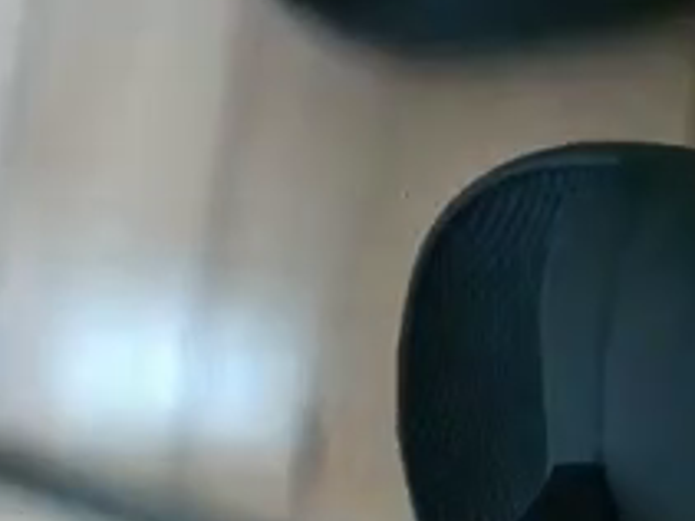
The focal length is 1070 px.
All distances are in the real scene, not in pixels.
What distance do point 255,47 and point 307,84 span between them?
2.7 centimetres

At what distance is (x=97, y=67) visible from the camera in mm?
369

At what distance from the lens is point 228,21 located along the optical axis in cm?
33.3

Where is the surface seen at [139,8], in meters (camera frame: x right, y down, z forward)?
(-0.064, -0.080, 0.363)

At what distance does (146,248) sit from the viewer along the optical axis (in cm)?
32.8

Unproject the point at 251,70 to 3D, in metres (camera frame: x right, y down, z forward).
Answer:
(-0.026, -0.054, 0.321)

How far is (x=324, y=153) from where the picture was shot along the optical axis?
11.54 inches

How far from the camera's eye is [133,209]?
33.6 centimetres

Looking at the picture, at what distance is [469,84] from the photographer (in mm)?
264

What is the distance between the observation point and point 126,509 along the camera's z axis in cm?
30.0

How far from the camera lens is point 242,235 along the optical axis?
0.304 meters

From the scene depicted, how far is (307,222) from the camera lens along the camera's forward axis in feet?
0.949

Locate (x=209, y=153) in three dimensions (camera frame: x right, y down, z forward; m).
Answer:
(-0.038, -0.031, 0.322)
